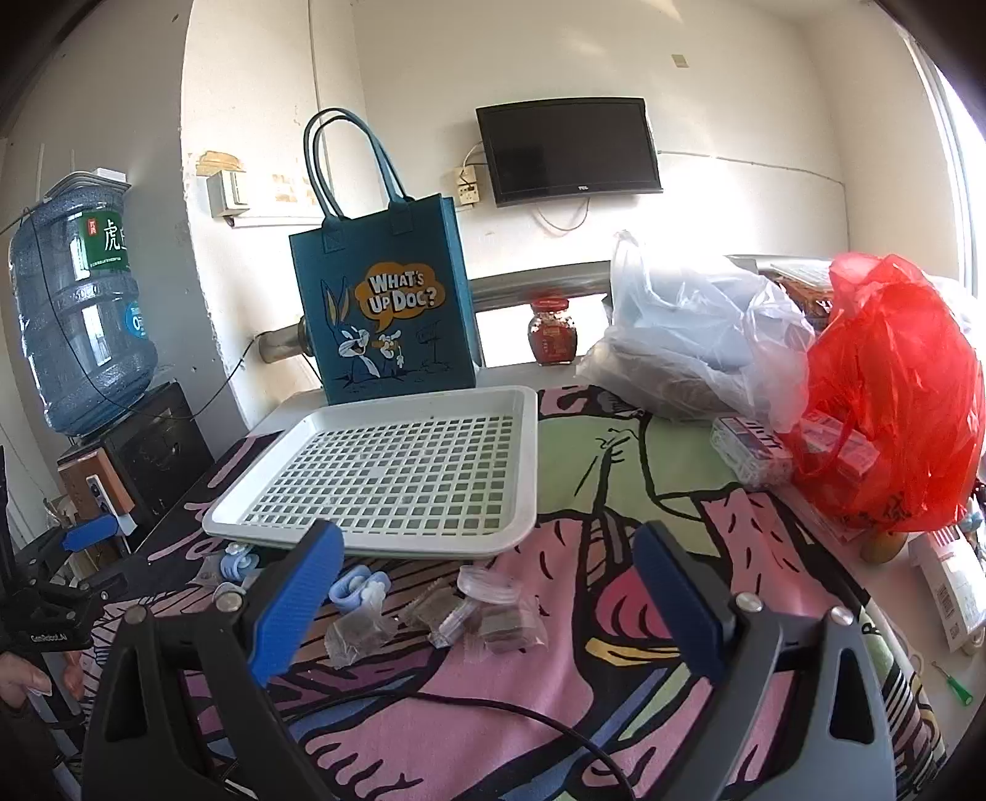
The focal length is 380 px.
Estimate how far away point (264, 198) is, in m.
0.632
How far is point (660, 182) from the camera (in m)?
1.272
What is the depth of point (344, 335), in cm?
55.7
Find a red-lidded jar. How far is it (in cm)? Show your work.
Location: (552, 333)
Opposite edges: (527, 330), (576, 330)
Apparent size = 576 - 527 = 49 px
True size ≈ 7.7 cm
Distance = focal length × true size / apparent size = 380 × 7.7 / 49 = 59.7 cm
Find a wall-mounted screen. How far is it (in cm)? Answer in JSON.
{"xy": [567, 151], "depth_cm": 125.6}
